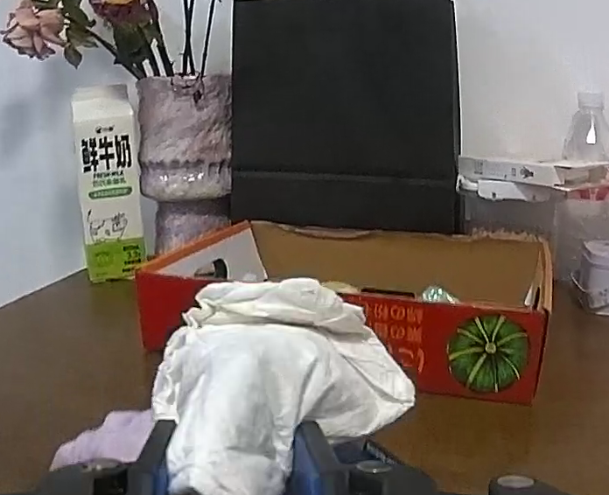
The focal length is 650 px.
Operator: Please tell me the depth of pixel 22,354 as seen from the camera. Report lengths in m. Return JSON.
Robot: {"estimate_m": 0.529}
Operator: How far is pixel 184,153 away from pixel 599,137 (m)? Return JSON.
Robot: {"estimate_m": 0.478}
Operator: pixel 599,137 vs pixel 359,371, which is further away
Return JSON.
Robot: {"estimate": "pixel 599,137"}
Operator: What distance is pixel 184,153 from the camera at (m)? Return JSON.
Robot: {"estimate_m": 0.728}
